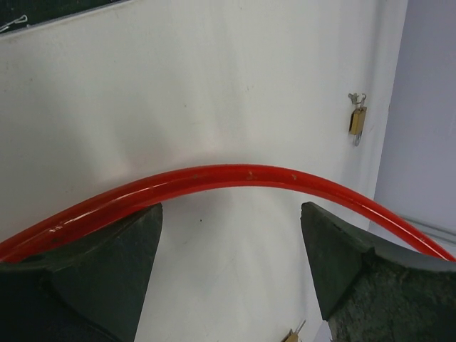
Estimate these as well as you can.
- distance, fingertips to the padlock: 30.8 centimetres.
